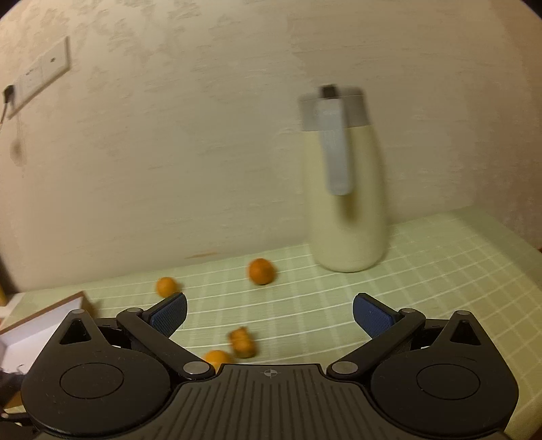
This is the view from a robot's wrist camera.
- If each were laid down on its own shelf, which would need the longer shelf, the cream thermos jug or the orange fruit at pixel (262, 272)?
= the cream thermos jug
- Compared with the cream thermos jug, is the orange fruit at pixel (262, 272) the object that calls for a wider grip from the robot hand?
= no
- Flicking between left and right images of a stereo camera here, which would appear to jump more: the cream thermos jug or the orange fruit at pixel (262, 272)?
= the cream thermos jug
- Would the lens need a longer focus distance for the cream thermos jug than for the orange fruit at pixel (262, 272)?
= no
